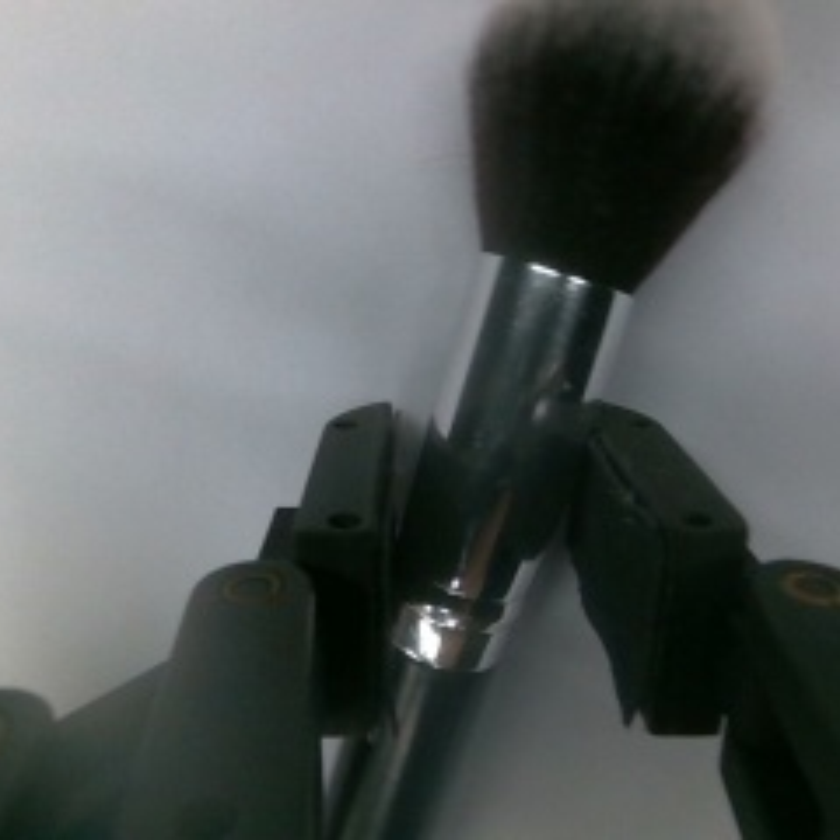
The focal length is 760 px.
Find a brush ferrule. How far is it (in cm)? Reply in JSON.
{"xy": [505, 439], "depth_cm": 7.8}
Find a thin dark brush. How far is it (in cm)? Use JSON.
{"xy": [617, 82], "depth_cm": 6.7}
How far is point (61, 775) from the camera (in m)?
0.06
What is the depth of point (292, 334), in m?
0.11
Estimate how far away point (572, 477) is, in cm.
8.3
